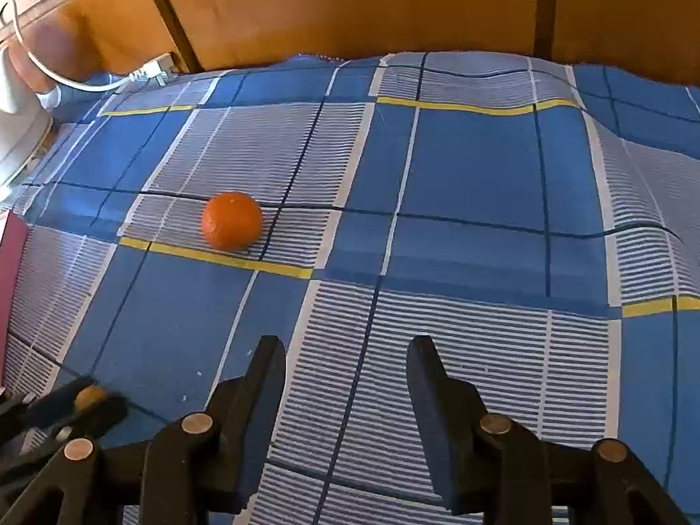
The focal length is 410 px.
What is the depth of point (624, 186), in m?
0.200
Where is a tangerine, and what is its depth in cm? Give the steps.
Position in the image: (230, 219)
Opposite edges: (231, 192), (231, 250)
Apparent span = 250 - 192 = 58 px
Physical span ≈ 3.5 cm
Depth = focal length · physical span / apparent span = 410 · 3.5 / 58 = 24.7 cm
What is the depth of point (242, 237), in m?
0.237
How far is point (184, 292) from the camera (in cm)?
24.3
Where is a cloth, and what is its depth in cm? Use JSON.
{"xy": [648, 264], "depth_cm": 17.2}
